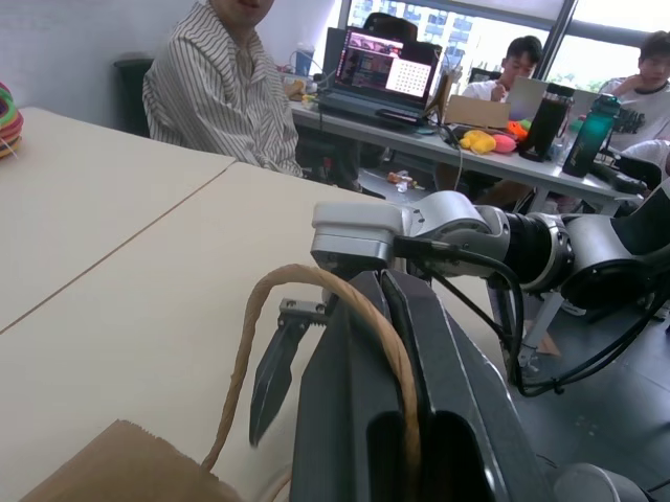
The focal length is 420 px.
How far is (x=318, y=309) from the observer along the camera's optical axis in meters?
0.226

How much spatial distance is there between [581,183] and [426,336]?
133.3 centimetres

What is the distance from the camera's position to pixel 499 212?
0.332 metres

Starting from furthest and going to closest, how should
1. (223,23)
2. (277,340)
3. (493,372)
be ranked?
(223,23)
(277,340)
(493,372)

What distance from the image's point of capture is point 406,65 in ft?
4.717

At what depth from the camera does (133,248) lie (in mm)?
446

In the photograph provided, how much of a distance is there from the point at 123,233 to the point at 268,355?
32.2 centimetres

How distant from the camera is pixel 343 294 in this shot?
0.236 feet

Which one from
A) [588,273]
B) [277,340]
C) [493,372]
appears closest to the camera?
[493,372]

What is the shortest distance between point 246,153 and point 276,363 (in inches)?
34.01

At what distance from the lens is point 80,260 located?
16.22 inches

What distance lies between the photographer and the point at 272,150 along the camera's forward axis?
3.777 feet

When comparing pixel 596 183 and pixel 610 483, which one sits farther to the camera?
pixel 596 183

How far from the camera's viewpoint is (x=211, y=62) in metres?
0.973

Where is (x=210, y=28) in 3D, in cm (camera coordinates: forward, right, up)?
(96.6, -28.0, 52.7)

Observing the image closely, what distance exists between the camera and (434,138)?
1329 millimetres

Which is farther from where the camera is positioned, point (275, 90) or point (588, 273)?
point (275, 90)

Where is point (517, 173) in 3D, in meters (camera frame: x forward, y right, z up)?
(1.213, 0.550, 0.236)

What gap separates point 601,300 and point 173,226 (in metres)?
0.447

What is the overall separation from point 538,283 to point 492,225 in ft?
0.222

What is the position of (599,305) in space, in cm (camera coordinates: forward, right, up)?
(33.6, 22.0, -4.3)

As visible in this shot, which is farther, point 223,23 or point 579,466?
point 223,23

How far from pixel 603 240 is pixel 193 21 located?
3.268 feet
